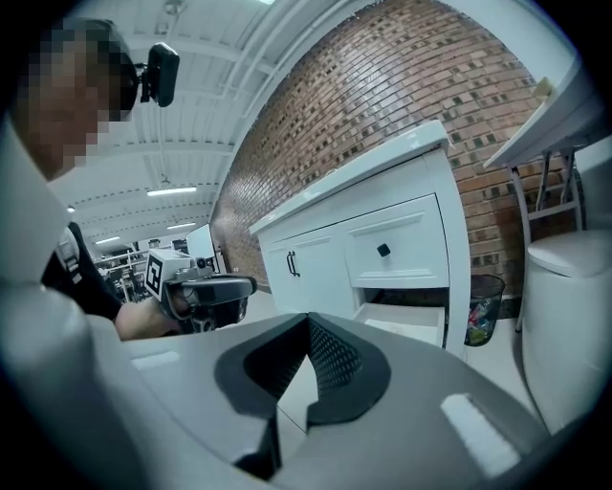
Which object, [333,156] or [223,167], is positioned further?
[223,167]

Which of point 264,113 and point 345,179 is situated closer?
point 345,179

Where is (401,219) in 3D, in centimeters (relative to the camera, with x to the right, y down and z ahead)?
(22.9, -5.7, 31.6)

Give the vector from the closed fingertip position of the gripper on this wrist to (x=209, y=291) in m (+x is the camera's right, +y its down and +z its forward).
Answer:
(-0.121, 0.011, 0.057)

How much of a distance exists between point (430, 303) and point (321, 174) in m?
1.089

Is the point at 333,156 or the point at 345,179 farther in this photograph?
the point at 333,156

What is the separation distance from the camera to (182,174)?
2.547 m

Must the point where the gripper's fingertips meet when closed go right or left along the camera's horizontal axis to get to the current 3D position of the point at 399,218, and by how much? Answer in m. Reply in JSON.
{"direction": "right", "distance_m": 0.233}

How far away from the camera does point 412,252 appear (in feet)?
1.016

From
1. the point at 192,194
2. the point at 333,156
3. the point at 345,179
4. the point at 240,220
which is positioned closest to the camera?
the point at 345,179

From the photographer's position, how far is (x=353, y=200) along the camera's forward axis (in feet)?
1.334

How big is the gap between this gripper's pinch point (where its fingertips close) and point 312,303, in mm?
587

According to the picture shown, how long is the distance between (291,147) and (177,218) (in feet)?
16.225

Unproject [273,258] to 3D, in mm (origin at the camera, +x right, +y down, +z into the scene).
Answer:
(-205, 96, 841)

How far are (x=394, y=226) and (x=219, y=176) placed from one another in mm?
4022

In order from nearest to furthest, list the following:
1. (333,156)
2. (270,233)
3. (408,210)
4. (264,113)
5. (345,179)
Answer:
(408,210) < (345,179) < (270,233) < (333,156) < (264,113)

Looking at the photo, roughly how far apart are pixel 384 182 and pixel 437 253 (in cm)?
21.5

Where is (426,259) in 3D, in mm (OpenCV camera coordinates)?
(284, 41, 288)

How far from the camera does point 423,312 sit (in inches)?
13.05

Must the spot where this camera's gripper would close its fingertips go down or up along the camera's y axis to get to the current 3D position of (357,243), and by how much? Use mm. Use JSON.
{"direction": "up", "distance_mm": 51}

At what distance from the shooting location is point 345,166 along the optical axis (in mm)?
365

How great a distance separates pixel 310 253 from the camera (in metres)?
0.588

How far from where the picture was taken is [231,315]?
0.705 feet

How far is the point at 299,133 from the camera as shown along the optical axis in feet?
3.568

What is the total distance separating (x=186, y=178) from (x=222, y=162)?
3.647ft

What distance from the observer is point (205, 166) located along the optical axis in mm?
2577

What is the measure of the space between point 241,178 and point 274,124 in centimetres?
118.4
